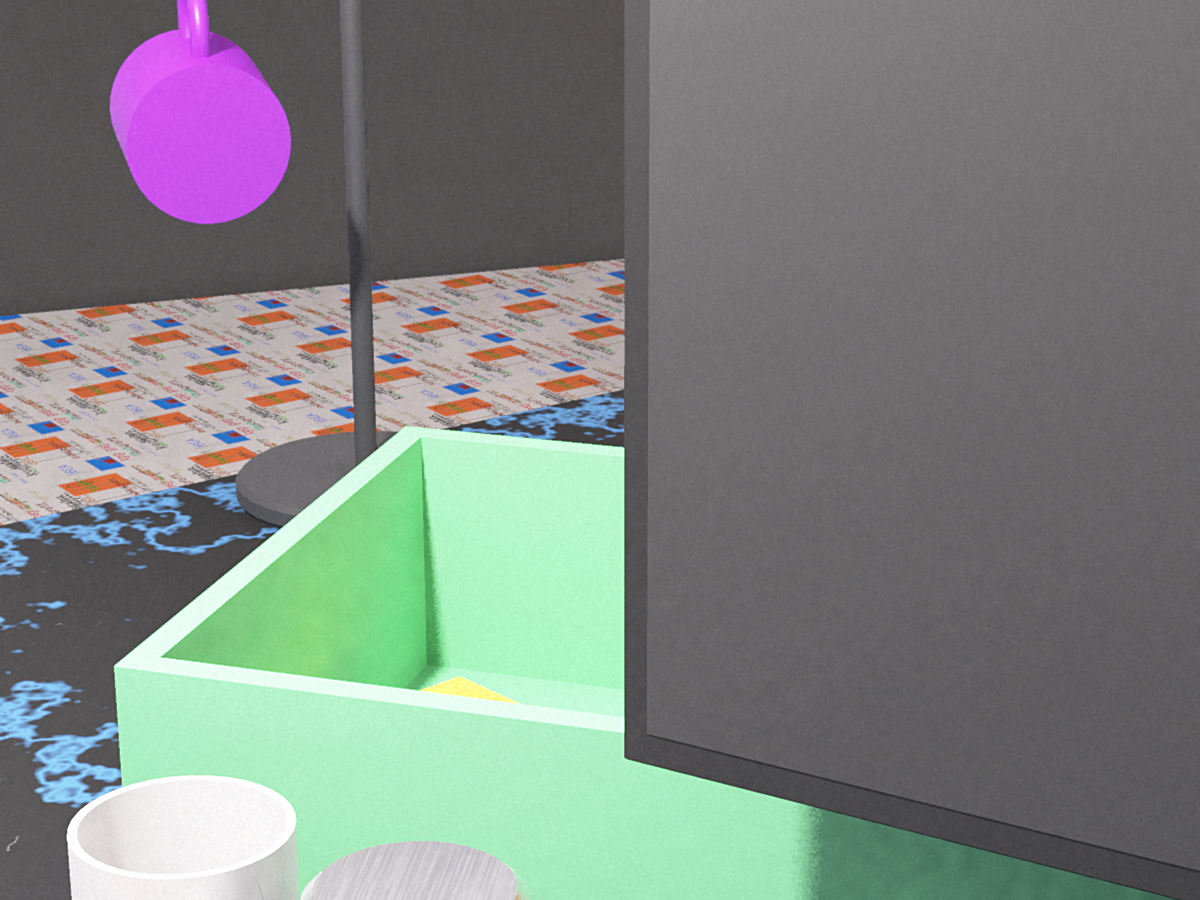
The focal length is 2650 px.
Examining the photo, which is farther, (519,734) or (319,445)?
(319,445)

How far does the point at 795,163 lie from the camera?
780 millimetres

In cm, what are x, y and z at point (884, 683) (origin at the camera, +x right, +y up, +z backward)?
(8.8, -7.2, -81.4)

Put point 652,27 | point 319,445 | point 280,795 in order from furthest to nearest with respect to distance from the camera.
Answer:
point 319,445
point 280,795
point 652,27

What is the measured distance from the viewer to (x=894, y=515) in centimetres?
79.6

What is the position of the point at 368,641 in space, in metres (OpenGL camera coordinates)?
(-0.106, -0.087, -1.208)

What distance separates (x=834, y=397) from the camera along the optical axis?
795mm

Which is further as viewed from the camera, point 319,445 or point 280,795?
point 319,445

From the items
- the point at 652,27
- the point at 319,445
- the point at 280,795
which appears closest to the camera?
the point at 652,27

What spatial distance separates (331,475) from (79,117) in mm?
2651

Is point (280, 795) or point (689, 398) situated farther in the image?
point (280, 795)

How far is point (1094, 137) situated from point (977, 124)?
3.5 centimetres

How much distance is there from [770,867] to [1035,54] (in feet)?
1.09

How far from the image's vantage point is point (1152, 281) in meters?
0.73

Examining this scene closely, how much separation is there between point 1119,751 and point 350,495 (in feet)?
1.57

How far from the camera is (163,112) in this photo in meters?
1.32

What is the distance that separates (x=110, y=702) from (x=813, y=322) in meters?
0.57

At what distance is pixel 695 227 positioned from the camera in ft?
2.64

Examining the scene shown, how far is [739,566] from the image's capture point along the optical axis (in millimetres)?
830

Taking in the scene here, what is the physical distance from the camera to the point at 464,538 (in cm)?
125.9

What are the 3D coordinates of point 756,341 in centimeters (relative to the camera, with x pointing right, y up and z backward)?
(4.8, 3.3, -80.4)

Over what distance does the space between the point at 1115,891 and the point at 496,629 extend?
43.8 cm

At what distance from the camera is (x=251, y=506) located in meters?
1.49
